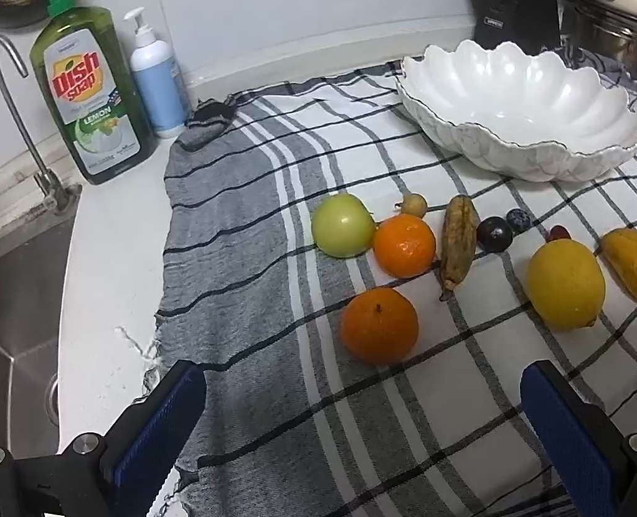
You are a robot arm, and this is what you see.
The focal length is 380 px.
What's the distance to the empty white scalloped bowl at 523,111 from the camera position? A rough figure will do.
Estimated at 406 mm.
Does the green apple at 342,224 or the checked cloth at 429,422 sit farther from the camera?
The green apple.
Quick one: depth of the big yellow citrus at 564,284? A rough figure will do.
That's 199 mm.
How far from the camera would you say the pump bottle at 156,79 is? A rough figure will do.
It's about 421 mm away.
the depth at the brownish banana at 458,244? A rough figure will do.
Depth: 253 mm.
Estimate depth: the spot at pixel 275,503. A rough figure will do.
The camera is 186 mm from the spot at pixel 275,503.
What's the distance to the spot at pixel 434,124 from the camera position? A rough figure will do.
That's 314 mm.
What distance is there between the big yellow citrus at 564,284 and the pump bottle at 156,79? A rough figure will do.
Around 487 mm.
